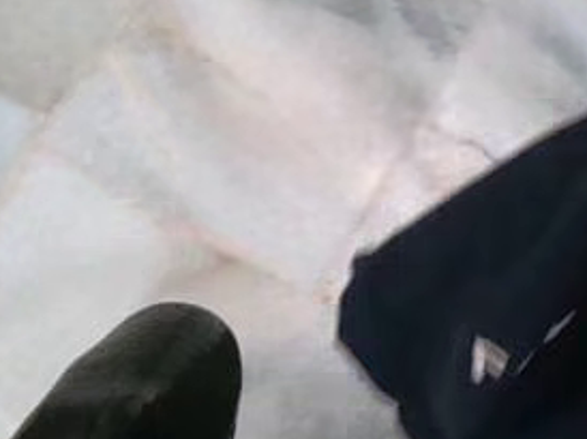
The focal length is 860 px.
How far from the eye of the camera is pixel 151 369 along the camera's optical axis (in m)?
0.082

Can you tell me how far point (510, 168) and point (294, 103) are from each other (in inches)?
24.33

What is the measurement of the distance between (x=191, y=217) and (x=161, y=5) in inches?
7.53

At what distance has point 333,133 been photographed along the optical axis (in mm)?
764

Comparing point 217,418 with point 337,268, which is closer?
point 217,418

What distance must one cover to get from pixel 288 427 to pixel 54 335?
0.194 metres

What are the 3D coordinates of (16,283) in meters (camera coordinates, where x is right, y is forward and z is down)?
(-0.211, 0.711, 0.052)

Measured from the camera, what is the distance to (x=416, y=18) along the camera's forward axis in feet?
2.673

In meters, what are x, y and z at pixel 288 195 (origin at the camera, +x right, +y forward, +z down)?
(-0.003, 0.743, -0.019)

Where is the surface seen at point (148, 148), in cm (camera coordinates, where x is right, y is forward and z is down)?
(-11.5, 74.5, -5.6)

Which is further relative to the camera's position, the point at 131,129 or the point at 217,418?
the point at 131,129

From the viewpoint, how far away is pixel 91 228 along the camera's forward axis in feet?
2.378

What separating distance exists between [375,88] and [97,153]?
242 mm

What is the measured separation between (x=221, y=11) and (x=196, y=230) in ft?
0.657

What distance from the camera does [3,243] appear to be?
71.9 centimetres

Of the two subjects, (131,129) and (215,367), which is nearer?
(215,367)

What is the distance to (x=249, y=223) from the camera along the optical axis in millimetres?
734

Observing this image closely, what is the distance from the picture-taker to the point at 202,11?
0.790 metres

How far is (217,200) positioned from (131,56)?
141 mm

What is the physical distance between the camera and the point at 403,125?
0.775m

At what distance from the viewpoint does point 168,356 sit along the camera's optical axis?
0.086 meters
